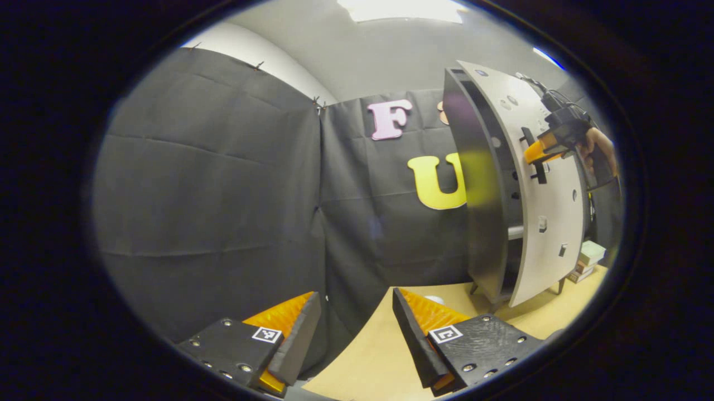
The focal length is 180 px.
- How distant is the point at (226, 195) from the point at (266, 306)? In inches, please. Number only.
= 21.8
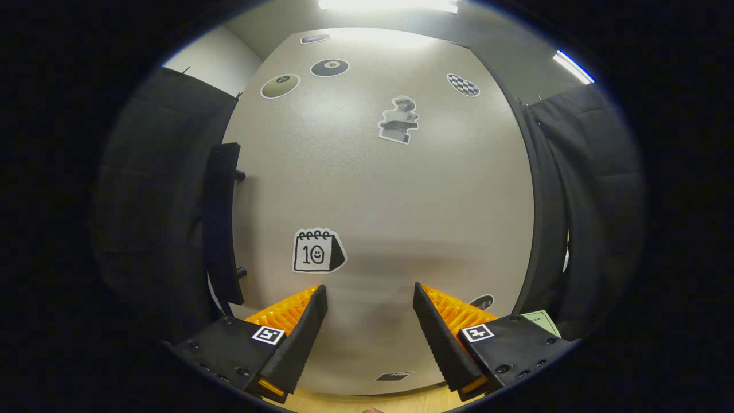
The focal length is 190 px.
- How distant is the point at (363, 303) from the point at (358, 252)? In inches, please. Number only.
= 2.1
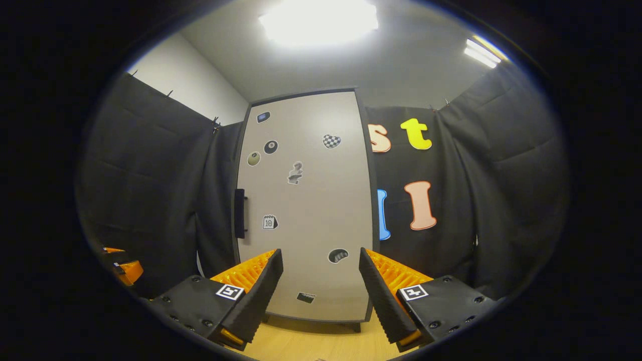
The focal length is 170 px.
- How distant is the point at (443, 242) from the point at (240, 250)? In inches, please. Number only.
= 37.7
